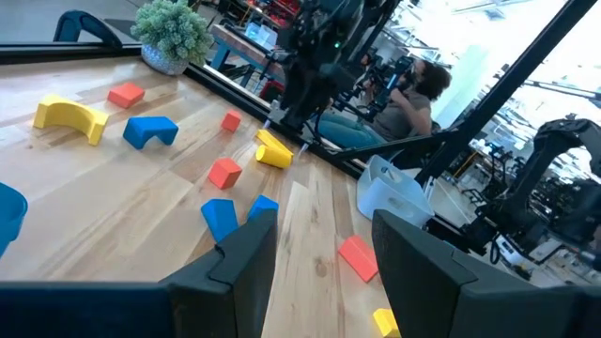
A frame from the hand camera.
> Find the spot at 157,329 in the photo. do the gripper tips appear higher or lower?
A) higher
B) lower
A
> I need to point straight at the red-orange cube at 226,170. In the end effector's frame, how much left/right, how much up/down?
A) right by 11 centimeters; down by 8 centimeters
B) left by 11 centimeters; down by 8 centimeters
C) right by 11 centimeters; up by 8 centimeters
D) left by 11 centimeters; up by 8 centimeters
B
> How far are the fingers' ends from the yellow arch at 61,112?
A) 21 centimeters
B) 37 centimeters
B
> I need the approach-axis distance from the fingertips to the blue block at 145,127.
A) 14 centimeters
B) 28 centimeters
B
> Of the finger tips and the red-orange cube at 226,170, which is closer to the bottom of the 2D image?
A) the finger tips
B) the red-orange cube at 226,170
A
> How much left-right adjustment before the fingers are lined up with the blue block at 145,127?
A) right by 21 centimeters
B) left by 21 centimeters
B
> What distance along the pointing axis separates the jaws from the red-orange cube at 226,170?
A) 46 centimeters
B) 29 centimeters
B
